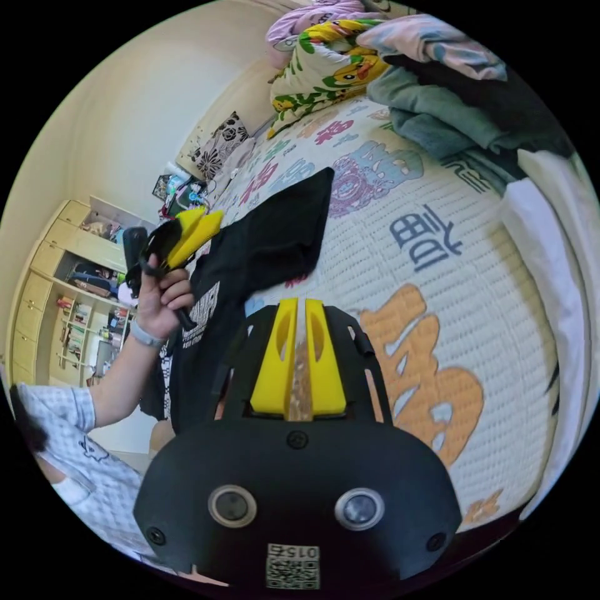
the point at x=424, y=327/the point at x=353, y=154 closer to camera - The point at x=424, y=327.
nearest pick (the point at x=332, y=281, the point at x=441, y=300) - The point at x=441, y=300.
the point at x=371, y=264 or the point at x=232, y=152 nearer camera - The point at x=371, y=264.
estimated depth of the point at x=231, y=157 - 43.6 inches.
